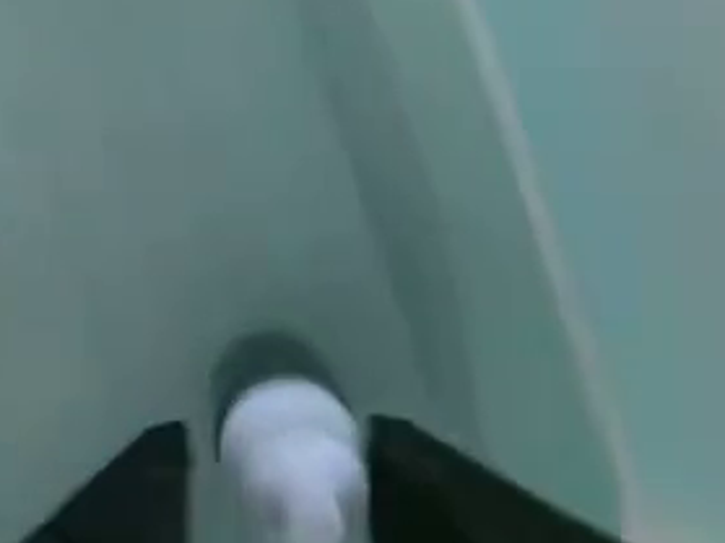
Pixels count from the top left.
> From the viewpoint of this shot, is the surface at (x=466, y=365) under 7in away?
yep
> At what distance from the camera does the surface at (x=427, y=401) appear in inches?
5.4in
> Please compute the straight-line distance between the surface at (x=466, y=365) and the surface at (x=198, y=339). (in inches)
1.7in
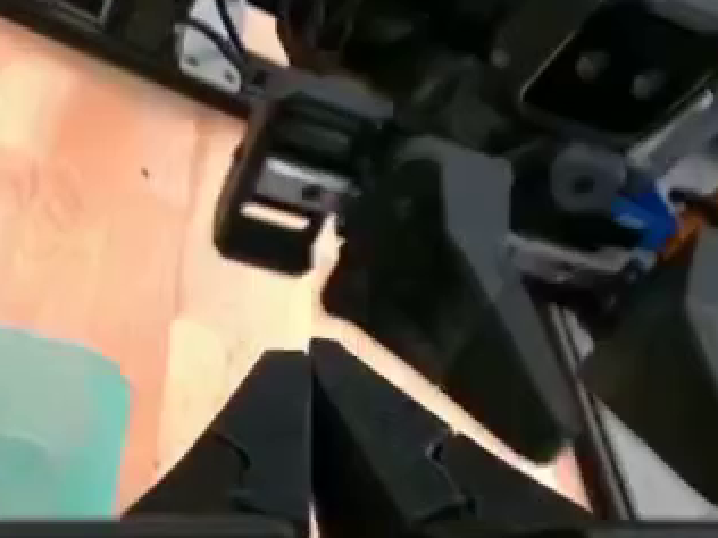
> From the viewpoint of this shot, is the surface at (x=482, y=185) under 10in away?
yep
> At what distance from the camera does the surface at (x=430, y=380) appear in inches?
7.3in
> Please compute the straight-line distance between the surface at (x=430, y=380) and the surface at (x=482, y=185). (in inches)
2.0in
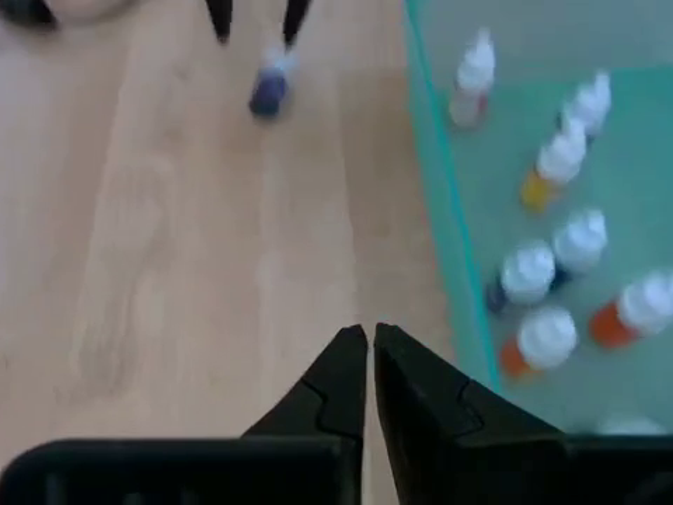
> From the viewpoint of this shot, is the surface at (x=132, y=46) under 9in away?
nope
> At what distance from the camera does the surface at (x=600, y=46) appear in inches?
10.0in
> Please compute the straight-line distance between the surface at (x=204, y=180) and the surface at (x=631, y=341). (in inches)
8.6in
